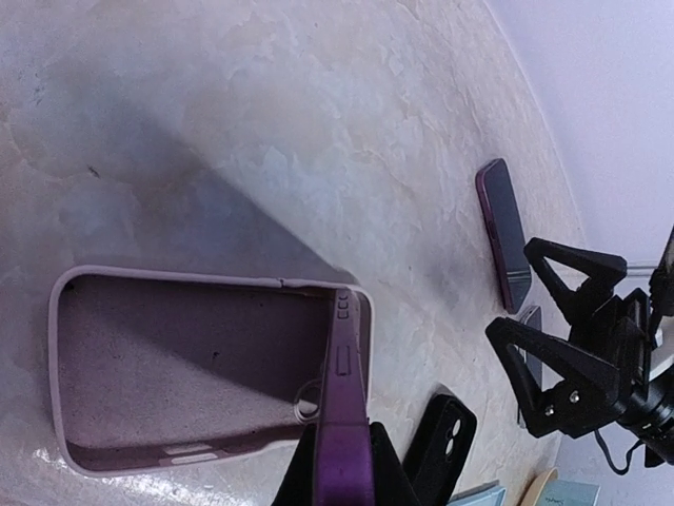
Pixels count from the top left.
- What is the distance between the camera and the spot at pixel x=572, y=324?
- 245 millimetres
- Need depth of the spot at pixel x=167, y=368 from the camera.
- 128 millimetres
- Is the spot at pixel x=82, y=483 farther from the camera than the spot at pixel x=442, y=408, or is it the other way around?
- the spot at pixel x=442, y=408
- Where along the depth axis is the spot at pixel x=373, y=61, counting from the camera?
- 217 millimetres
